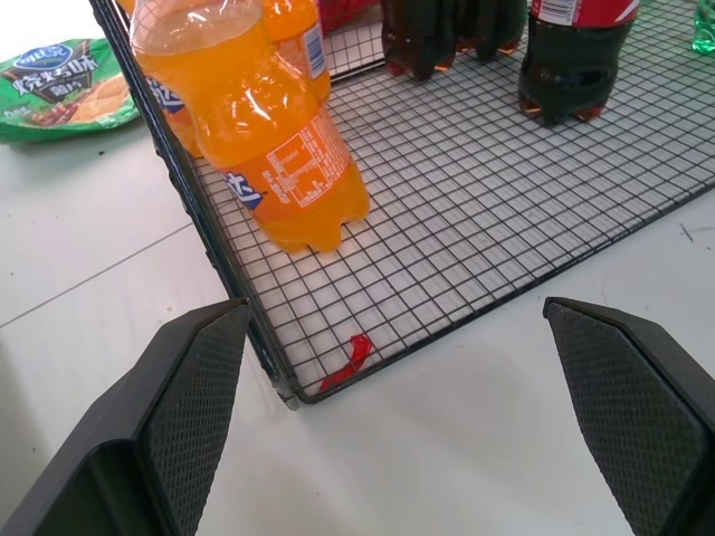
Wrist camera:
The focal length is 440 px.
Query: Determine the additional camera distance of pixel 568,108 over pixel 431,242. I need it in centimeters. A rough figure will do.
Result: Pixel 568,108 sits deeper in the scene than pixel 431,242, by 4 cm.
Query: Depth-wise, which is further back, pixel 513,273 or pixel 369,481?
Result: From the camera's viewpoint, the farther of pixel 513,273 and pixel 369,481 is pixel 513,273.
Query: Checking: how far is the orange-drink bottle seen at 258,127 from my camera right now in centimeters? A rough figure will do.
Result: The estimated depth of the orange-drink bottle seen at 258,127 from the camera is 19 cm.
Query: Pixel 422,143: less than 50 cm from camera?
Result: Yes.
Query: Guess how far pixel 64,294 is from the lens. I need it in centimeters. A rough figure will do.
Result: Measured from the camera, pixel 64,294 is 26 cm away.
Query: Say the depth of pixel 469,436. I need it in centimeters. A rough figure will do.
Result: Along the camera's viewing axis, pixel 469,436 is 18 cm out.
